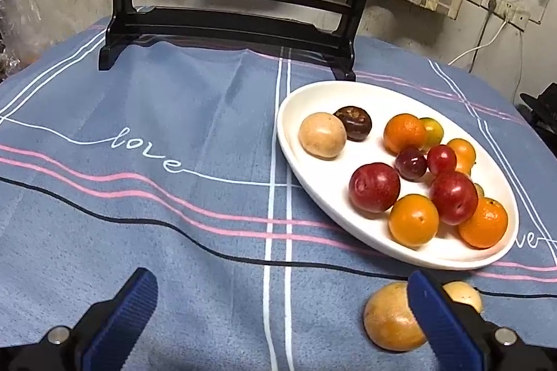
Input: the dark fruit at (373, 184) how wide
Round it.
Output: ~4 cm
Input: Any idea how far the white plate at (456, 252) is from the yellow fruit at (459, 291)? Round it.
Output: ~7 cm
